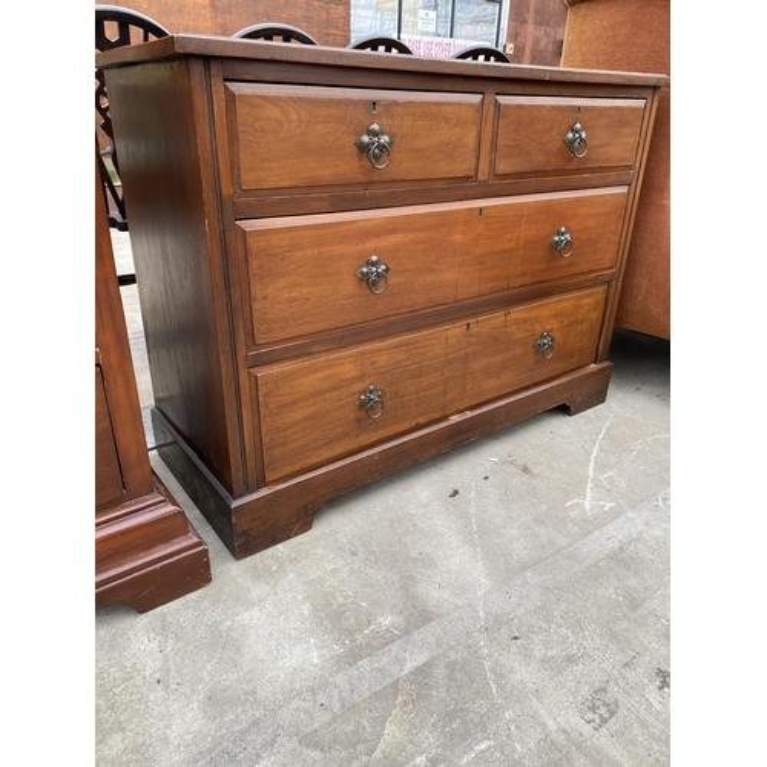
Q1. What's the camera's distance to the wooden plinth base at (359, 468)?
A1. ~1.80 meters

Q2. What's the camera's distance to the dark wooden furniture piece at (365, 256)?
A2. ~1.60 meters

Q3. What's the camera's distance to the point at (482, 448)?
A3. ~2.10 meters

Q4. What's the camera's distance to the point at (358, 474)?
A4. ~1.80 meters

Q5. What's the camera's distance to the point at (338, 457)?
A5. ~1.76 meters

